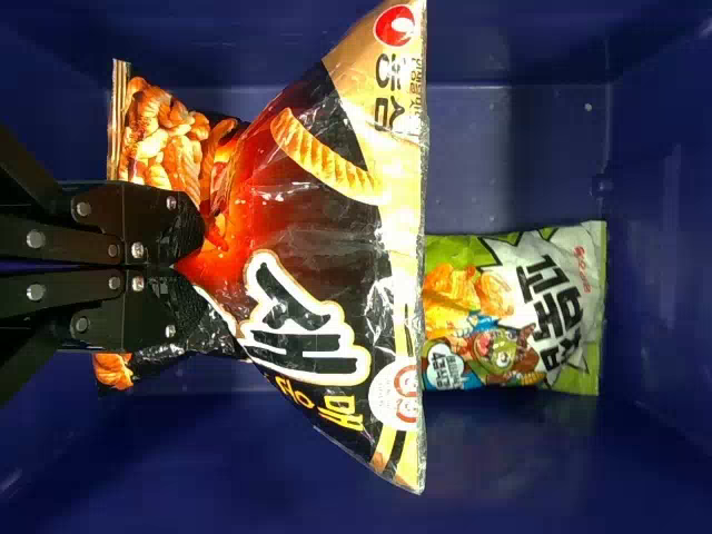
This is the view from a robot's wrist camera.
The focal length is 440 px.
[INFO] camera depth of the spot at pixel (488, 215) (mm): 227
